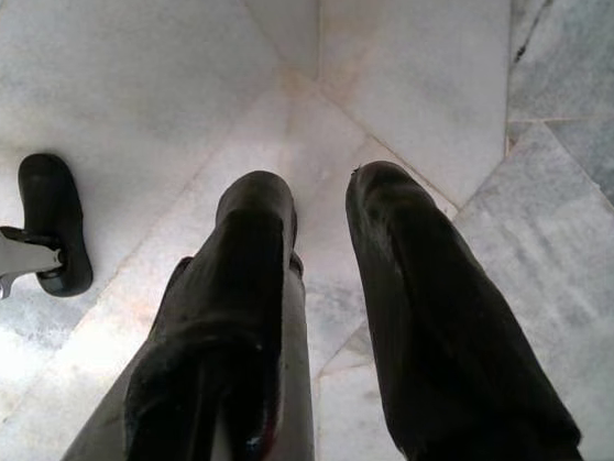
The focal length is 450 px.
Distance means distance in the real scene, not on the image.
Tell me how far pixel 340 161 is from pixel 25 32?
451 mm

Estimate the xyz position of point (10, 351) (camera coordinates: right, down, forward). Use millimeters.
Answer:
(-446, 182, 661)

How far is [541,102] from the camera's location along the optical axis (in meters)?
0.606

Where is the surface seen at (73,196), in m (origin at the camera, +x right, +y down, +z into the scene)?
(-0.318, -0.047, 0.599)

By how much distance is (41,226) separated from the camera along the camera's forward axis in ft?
1.891

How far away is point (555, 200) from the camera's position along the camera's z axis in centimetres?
63.5

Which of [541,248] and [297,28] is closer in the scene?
[297,28]

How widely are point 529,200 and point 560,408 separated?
633 mm

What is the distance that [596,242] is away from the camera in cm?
64.7

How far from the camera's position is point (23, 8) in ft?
1.895

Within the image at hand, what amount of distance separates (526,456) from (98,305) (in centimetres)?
67.3

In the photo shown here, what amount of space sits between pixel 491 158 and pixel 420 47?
0.182 meters

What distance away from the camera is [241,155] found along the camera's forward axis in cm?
60.9

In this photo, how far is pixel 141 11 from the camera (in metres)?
0.579

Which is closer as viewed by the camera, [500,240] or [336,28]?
[336,28]

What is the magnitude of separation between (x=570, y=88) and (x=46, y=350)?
843mm

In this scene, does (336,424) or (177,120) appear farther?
(336,424)

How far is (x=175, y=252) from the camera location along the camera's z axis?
62.7 cm

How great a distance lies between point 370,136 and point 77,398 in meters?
0.583

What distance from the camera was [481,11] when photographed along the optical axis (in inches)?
23.19

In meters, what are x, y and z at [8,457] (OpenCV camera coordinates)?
(-0.463, 0.352, 0.683)
